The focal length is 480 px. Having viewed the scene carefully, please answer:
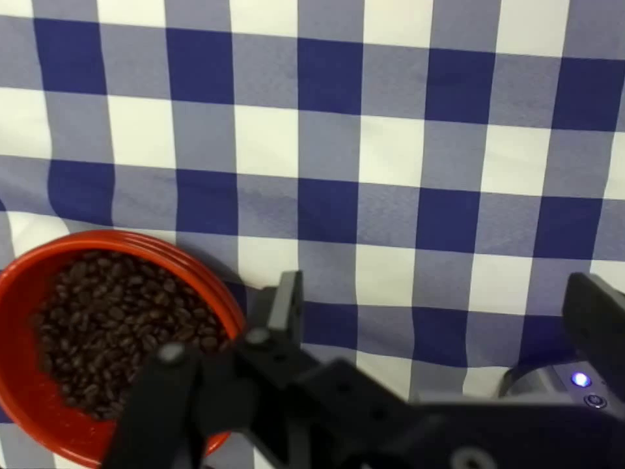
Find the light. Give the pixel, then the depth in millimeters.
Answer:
(581, 380), 298 millimeters

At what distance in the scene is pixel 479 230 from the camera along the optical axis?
32.0cm

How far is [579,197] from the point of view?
30.8cm

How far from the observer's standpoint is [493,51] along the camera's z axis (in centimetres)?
28.9

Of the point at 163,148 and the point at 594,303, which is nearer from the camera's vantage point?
the point at 594,303

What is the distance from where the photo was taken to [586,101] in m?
0.29

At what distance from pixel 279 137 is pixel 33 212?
0.18 meters

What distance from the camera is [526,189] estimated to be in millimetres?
310

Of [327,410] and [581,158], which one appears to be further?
[581,158]

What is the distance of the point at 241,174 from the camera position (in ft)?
1.06

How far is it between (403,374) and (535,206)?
154 millimetres

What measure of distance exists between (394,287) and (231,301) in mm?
114

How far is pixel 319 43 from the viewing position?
29.6 centimetres

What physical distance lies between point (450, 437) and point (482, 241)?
266mm

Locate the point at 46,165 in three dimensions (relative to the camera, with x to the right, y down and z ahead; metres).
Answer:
(-0.177, -0.046, 0.332)

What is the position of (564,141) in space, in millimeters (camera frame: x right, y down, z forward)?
(163, -60, 300)

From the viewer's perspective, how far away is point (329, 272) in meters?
0.34

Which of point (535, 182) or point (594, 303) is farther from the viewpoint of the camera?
point (535, 182)
